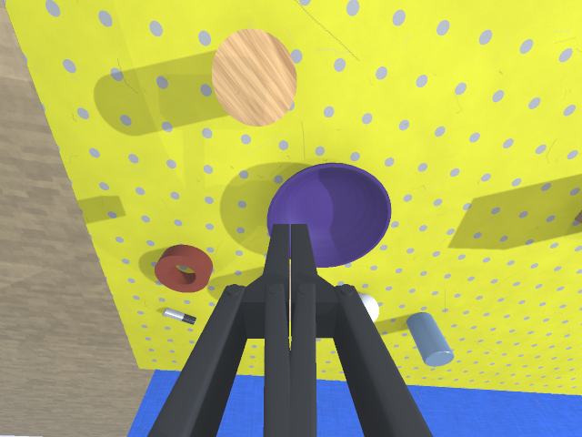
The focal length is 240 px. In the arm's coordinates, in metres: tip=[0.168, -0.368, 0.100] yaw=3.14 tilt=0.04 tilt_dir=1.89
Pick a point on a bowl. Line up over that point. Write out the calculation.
Bowl: pixel (334, 211)
Going straight down, the gripper lands at: (289, 181)
Gap right in the picture ≈ 0.048 m
Gap up in the picture ≈ -0.049 m
Picture right, in the arm's axes = (cos(yaw), sin(yaw)) = (cos(3.14), sin(3.14)) = (-1.000, 0.002)
Picture up, in the arm's axes = (-sin(yaw), cos(yaw)) = (-0.002, -1.000)
Move = gap right · picture right + gap up · picture up = 0.048 · (-1.000, 0.002) + (-0.049) · (-0.002, -1.000) = (-0.048, 0.049) m
New position = tip + move = (0.168, -0.368) + (-0.048, 0.049) = (0.120, -0.319) m
Length of the move = √((-0.048)² + 0.049²) = 0.069 m
Lined up already (within 0.02 m)? 0.069 ≥ 0.02, so no
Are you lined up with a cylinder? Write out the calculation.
Cylinder: pixel (254, 77)
Going straight down, the gripper lands at: (289, 181)
Gap right in the picture ≈ -0.018 m
Gap up in the picture ≈ 0.077 m
Picture right, in the arm's axes = (cos(yaw), sin(yaw)) = (cos(3.14), sin(3.14)) = (-1.000, 0.002)
Picture up, in the arm's axes = (-sin(yaw), cos(yaw)) = (-0.002, -1.000)
Move = gap right · picture right + gap up · picture up = -0.018 · (-1.000, 0.002) + 0.077 · (-0.002, -1.000) = (0.018, -0.077) m
New position = tip + move = (0.168, -0.368) + (0.018, -0.077) = (0.186, -0.445) m
Length of the move = √(0.018² + (-0.077)²) = 0.079 m
Lined up (within 0.02 m)? 0.079 ≥ 0.02, so no
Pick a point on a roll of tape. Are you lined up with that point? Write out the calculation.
Roll of tape: pixel (180, 277)
Going straight down, the gripper lands at: (289, 181)
Gap right in the picture ≈ -0.134 m
Gap up in the picture ≈ -0.139 m
Picture right, in the arm's axes = (cos(yaw), sin(yaw)) = (cos(3.14), sin(3.14)) = (-1.000, 0.002)
Picture up, in the arm's axes = (-sin(yaw), cos(yaw)) = (-0.002, -1.000)
Move = gap right · picture right + gap up · picture up = -0.134 · (-1.000, 0.002) + (-0.139) · (-0.002, -1.000) = (0.134, 0.139) m
New position = tip + move = (0.168, -0.368) + (0.134, 0.139) = (0.302, -0.229) m
Length of the move = √(0.134² + 0.139²) = 0.193 m
Lined up (within 0.02 m)? 0.193 ≥ 0.02, so no
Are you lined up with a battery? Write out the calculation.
Battery: pixel (179, 316)
Going straight down, the gripper lands at: (289, 181)
Gap right in the picture ≈ -0.156 m
Gap up in the picture ≈ -0.219 m
Picture right, in the arm's axes = (cos(yaw), sin(yaw)) = (cos(3.14), sin(3.14)) = (-1.000, 0.002)
Picture up, in the arm's axes = (-sin(yaw), cos(yaw)) = (-0.002, -1.000)
Move = gap right · picture right + gap up · picture up = -0.156 · (-1.000, 0.002) + (-0.219) · (-0.002, -1.000) = (0.156, 0.219) m
New position = tip + move = (0.168, -0.368) + (0.156, 0.219) = (0.324, -0.149) m
Length of the move = √(0.156² + 0.219²) = 0.269 m
Lined up (within 0.02 m)? 0.269 ≥ 0.02, so no
